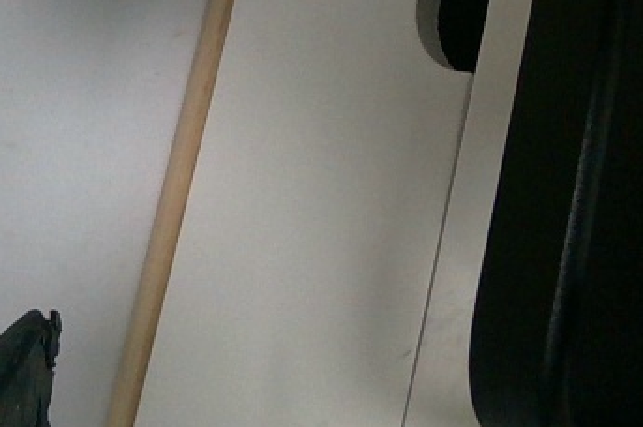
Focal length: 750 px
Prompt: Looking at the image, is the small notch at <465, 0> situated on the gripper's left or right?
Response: Right.

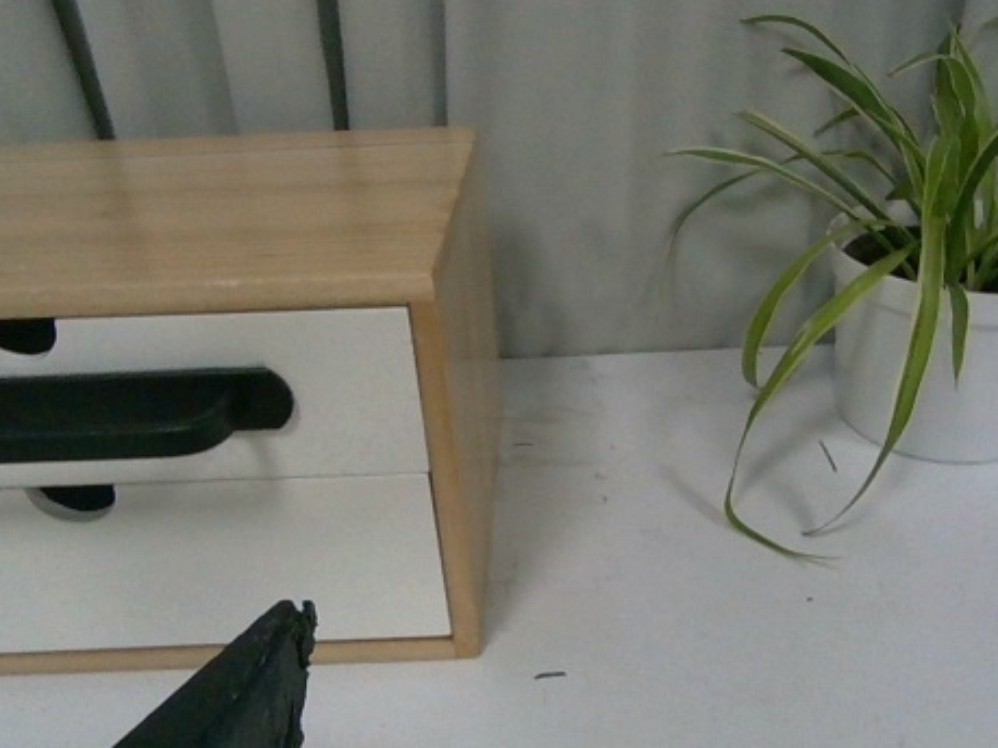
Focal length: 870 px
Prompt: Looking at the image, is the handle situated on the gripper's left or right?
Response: Left.

